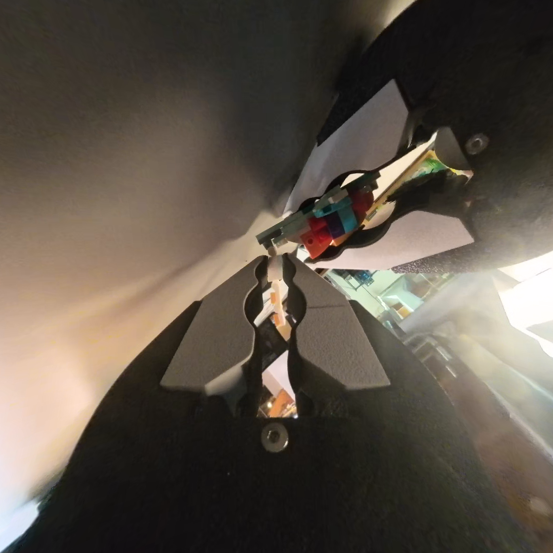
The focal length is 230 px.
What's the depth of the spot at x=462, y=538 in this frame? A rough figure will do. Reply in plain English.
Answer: From the lens, the spot at x=462, y=538 is about 4 centimetres away.
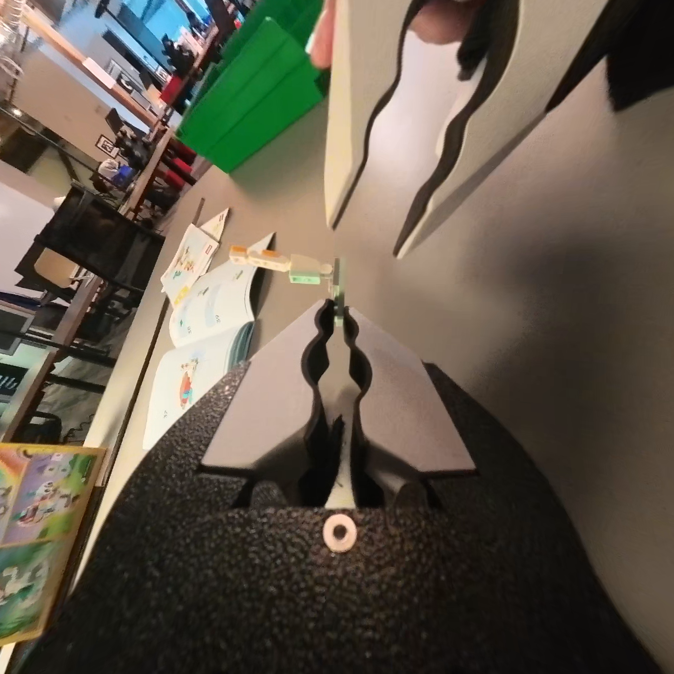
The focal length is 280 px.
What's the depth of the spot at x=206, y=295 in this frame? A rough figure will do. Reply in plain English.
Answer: From the lens, the spot at x=206, y=295 is about 35 centimetres away.
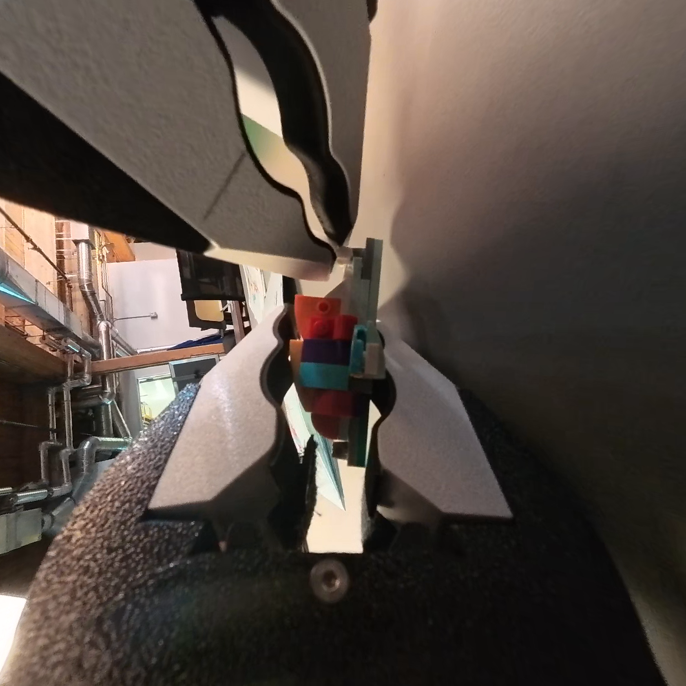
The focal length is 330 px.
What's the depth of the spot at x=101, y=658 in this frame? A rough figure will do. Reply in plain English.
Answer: From the lens, the spot at x=101, y=658 is about 4 centimetres away.
